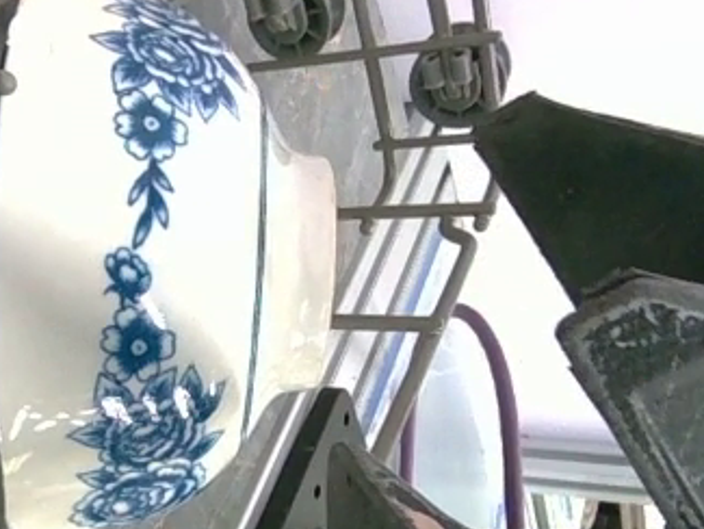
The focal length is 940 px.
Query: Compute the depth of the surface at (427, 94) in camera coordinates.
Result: 12.8 in
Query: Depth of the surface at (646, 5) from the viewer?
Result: 19.2 in
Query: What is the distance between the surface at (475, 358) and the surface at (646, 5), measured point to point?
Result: 9.2 in
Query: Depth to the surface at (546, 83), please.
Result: 20.9 in
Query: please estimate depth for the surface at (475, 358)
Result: 24.4 in
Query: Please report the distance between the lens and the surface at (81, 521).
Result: 6.1 in
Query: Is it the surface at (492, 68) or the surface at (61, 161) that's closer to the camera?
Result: the surface at (61, 161)
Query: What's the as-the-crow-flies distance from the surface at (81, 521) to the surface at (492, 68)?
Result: 8.1 in
